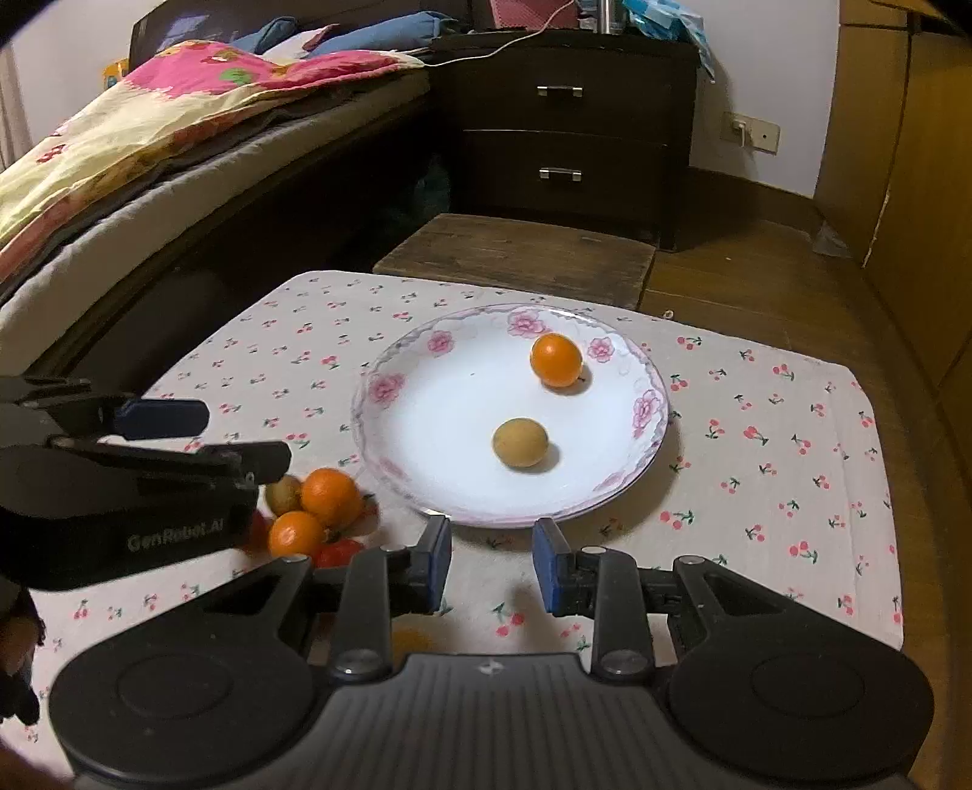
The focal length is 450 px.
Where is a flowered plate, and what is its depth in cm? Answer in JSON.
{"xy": [395, 389], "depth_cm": 29.4}
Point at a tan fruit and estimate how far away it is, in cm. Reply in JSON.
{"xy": [521, 444], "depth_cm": 24.4}
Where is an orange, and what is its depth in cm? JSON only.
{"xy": [556, 360], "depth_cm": 28.4}
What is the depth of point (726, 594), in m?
0.08
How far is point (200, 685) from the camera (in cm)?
4.3
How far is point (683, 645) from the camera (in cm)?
7.3
